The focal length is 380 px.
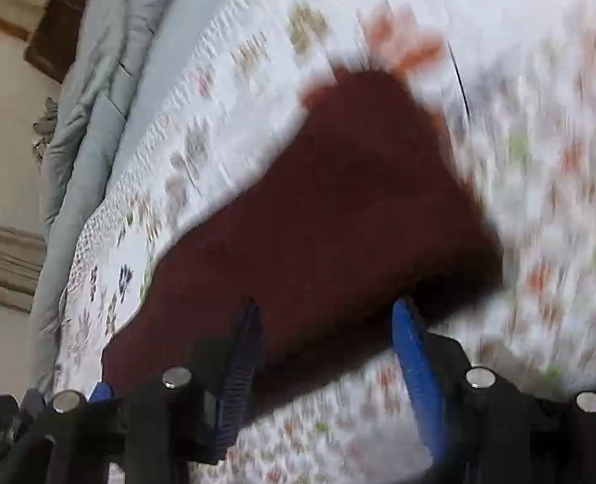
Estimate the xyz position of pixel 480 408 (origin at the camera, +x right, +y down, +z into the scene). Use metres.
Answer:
(0.038, 0.037, 0.070)

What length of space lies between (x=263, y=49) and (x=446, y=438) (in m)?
0.461

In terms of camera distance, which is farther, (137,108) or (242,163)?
(137,108)

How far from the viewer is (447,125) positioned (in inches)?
8.10

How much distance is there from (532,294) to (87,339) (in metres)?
0.890

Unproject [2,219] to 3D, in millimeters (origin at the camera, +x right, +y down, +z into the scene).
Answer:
(-1592, -83, 1586)

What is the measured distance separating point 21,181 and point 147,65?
1.371 meters

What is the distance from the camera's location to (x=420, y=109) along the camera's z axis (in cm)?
22.3

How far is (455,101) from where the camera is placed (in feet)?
0.666

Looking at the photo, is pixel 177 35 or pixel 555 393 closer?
pixel 555 393

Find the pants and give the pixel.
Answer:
(344, 205)

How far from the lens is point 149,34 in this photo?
107.9cm

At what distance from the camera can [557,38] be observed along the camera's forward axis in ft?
0.501

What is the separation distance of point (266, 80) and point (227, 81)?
0.118 m

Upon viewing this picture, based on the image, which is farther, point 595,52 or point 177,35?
point 177,35

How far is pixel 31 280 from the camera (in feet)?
4.804

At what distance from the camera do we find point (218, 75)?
52.9 centimetres

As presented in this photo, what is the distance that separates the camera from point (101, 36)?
1056 millimetres
